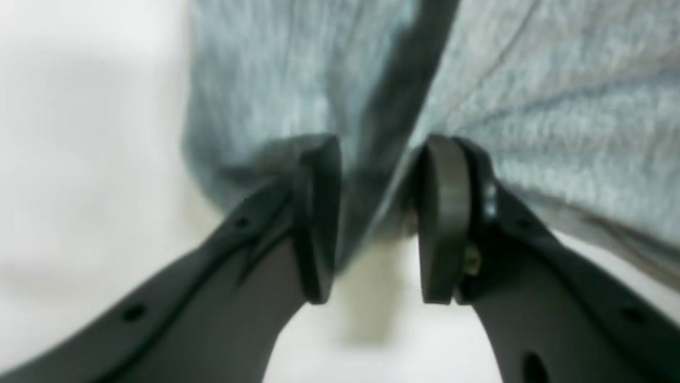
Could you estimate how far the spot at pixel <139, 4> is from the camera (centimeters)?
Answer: 12.4 centimetres
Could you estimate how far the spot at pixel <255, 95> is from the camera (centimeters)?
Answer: 11.3 centimetres
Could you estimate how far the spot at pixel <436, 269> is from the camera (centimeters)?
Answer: 8.8 centimetres
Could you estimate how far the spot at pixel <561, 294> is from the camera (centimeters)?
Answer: 6.1 centimetres
